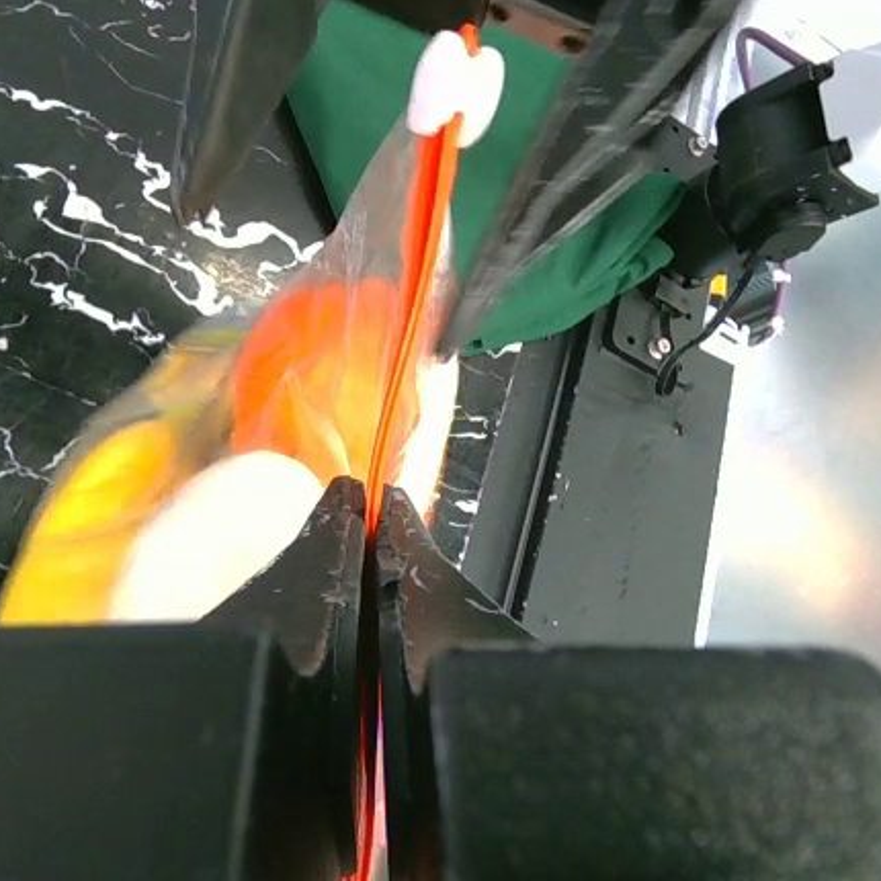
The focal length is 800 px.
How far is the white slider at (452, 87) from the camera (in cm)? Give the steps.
Physical size ~ 1.4 cm
Edge pixels: (415, 77), (498, 101)
Apparent size = sqrt((498 - 415)**2 + (101 - 77)**2) = 86 px
Distance from the camera = focal length * physical size / apparent size = 800 * 1.4 / 86 = 13.0 cm
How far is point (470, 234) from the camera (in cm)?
46.2
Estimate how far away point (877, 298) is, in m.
0.643
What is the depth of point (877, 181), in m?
0.405
